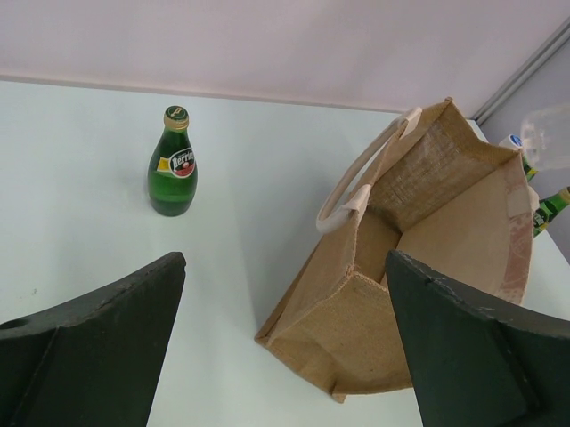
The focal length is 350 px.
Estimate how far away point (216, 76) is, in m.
0.68
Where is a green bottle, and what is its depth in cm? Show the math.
Position in the image: (173, 171)
Opposite edges: (150, 161), (194, 161)
Size in the image = 194 − 150 = 44 px
Actual size ≈ 5.5 cm
Depth = focal length × actual size ÷ size in the image = 350 × 5.5 ÷ 44 = 43.8 cm
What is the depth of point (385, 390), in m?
0.37
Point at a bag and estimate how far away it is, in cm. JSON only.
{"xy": [440, 196], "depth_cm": 55.0}
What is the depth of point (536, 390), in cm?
6.1
